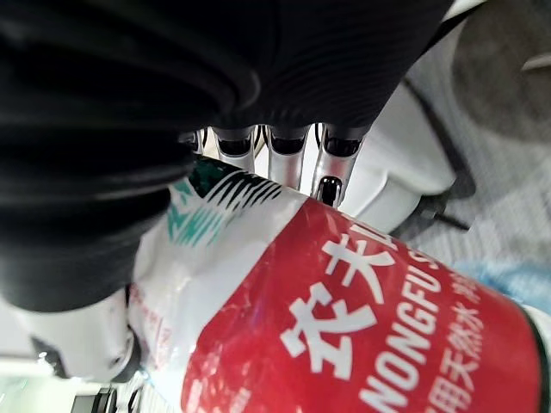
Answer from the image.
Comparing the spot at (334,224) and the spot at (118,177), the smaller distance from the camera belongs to the spot at (118,177).
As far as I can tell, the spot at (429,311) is 0.064 meters from the camera.
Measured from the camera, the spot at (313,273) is 0.070 meters away.
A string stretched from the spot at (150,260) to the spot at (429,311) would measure 0.075 meters.
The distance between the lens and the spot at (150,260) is 0.075 meters.
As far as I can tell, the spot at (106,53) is 0.038 meters from the camera.
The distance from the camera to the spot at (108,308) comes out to 0.062 meters.
